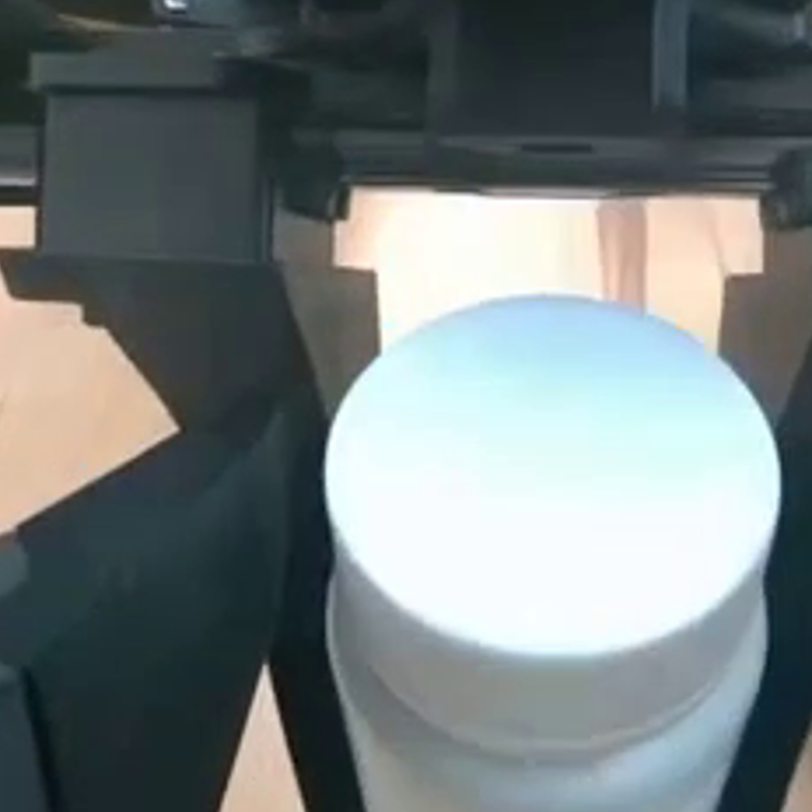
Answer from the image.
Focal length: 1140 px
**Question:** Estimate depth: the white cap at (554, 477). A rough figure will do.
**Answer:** The depth is 8 centimeters.

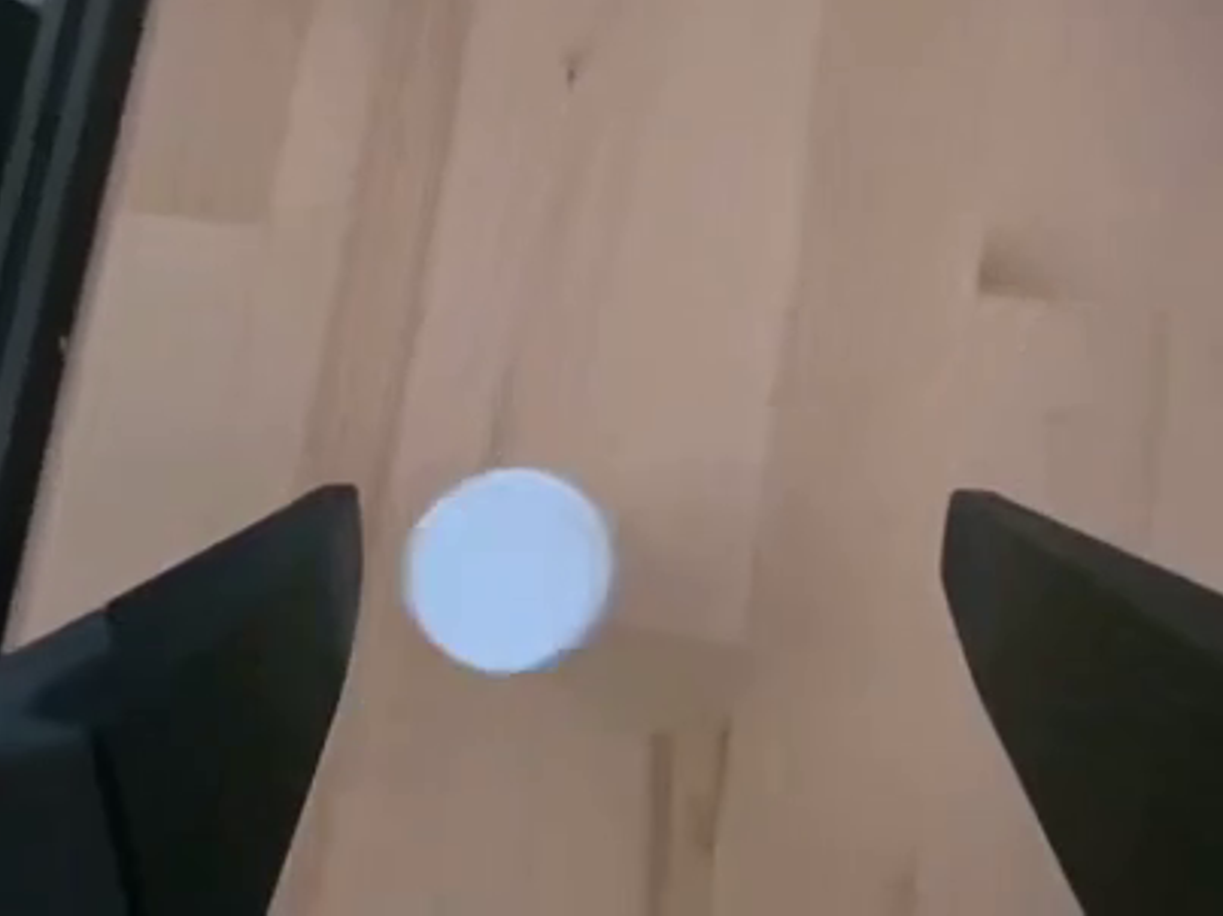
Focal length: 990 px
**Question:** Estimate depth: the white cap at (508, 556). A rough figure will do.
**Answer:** The depth is 19 centimeters.

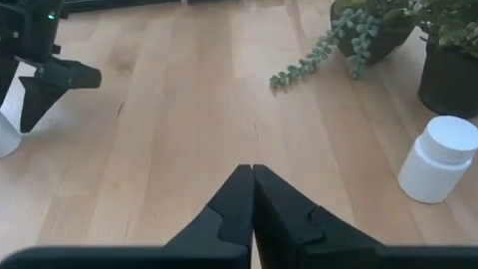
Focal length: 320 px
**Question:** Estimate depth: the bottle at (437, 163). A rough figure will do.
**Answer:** The depth is 24 centimeters.

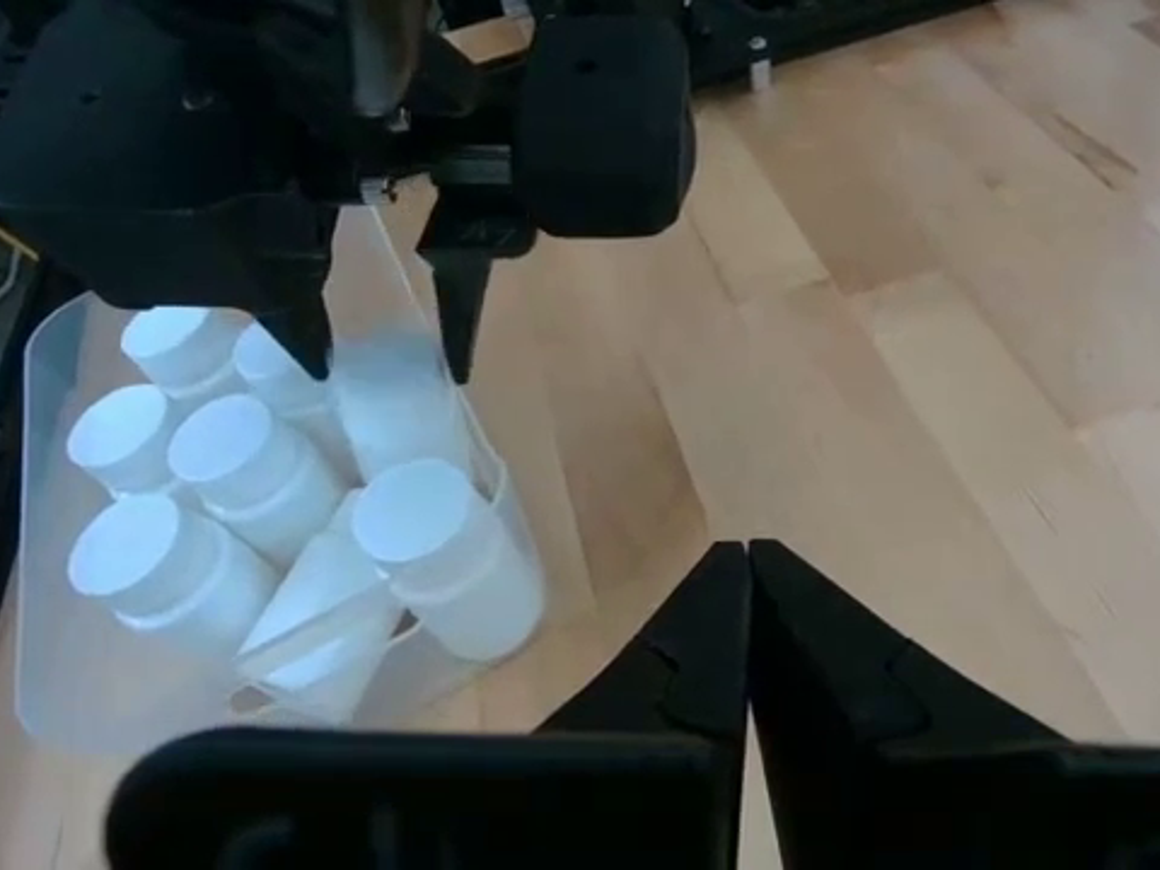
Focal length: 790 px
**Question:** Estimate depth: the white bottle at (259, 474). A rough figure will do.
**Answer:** The depth is 26 centimeters.

